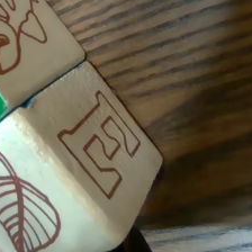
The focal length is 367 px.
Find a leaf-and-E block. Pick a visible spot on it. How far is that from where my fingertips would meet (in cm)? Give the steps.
Where the fingertips would meet: at (115, 245), depth ≈ 9.5 cm
Leaf-and-E block: at (59, 180), depth ≈ 6.4 cm
Ahead = object depth - fingertip depth = 6.4 - 9.5 = -3.1 cm
Right of the fingertips ≈ -1.0 cm
Down from the fingertips ≈ -2.3 cm
Total distance = sqrt(ahead^2 + right^2 + down^2) = sqrt((-3.1)^2 + (-1.0)^2 + (-2.3)^2) = 4.0 cm
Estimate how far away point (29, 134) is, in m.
0.063
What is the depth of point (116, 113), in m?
0.085
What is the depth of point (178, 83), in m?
0.082
